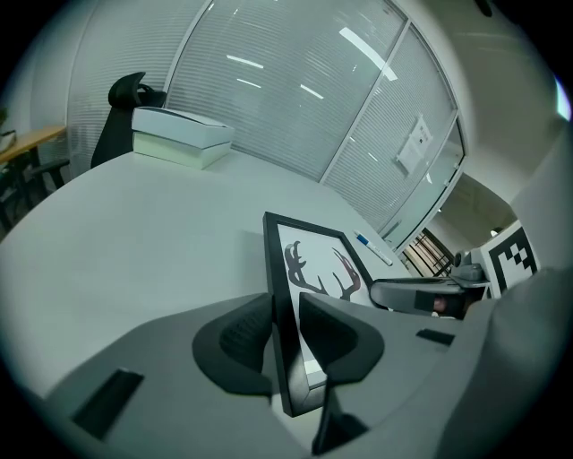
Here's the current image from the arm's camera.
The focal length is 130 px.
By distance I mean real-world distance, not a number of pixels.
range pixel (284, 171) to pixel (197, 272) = 27.5 inches
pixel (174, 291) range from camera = 4.1 inches
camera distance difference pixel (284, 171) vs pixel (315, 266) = 22.8 inches
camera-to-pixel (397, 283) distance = 4.4 inches
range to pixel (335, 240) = 7.7 inches
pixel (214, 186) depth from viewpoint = 11.3 inches
